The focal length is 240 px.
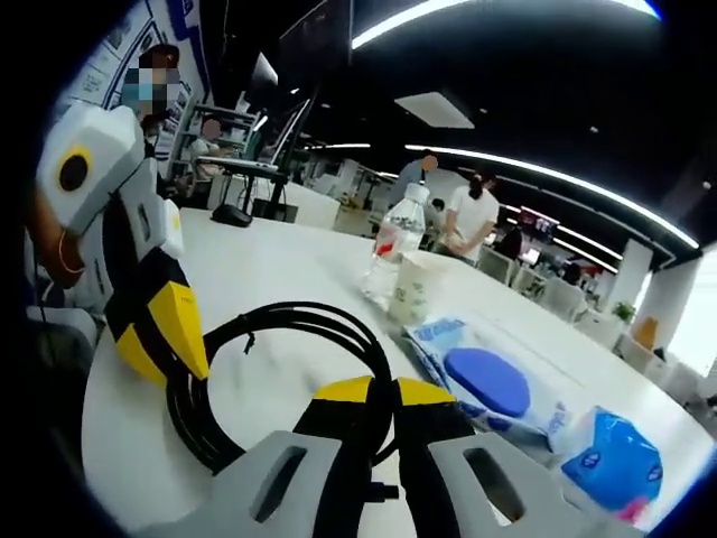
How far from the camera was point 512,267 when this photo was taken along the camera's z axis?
218.5 centimetres

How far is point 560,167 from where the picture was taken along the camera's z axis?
3.080 meters

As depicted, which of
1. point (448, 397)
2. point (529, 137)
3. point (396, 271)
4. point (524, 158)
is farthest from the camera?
point (524, 158)

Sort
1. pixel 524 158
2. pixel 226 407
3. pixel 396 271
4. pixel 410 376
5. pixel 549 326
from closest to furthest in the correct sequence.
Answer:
pixel 226 407, pixel 410 376, pixel 396 271, pixel 549 326, pixel 524 158

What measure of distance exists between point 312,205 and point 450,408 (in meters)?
2.228

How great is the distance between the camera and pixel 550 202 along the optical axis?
395.3cm

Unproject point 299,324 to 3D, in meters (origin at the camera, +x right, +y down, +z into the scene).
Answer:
(-0.050, 0.032, 0.139)

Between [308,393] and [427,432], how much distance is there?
0.118m

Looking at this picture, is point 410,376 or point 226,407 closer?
point 226,407

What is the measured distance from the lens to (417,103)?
3176 millimetres

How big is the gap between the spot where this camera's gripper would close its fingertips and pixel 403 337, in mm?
153

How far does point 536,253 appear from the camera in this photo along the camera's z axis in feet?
9.772

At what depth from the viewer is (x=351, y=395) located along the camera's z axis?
86mm

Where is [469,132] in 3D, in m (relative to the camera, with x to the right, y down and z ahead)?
(1.672, -2.625, 3.676)

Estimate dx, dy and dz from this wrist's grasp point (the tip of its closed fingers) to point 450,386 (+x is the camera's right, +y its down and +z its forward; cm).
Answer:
(5.5, 5.1, 7.1)

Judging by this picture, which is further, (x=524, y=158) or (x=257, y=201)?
(x=524, y=158)

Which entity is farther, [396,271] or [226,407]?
[396,271]

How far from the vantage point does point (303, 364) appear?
0.179 metres

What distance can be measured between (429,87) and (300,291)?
388.8 cm

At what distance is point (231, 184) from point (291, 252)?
161.8 cm

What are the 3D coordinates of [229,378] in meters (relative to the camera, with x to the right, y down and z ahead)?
(-0.108, 0.075, 0.131)

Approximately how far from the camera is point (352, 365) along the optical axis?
0.660ft

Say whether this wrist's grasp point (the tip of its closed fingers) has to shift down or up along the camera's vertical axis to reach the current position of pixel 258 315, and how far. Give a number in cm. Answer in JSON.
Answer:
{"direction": "up", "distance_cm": 3.0}

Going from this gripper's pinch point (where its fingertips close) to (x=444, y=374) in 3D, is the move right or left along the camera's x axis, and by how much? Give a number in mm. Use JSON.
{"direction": "right", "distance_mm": 51}

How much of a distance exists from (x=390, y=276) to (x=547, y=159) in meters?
4.558

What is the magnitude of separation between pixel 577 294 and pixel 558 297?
9.89 inches

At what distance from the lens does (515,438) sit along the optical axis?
0.142m
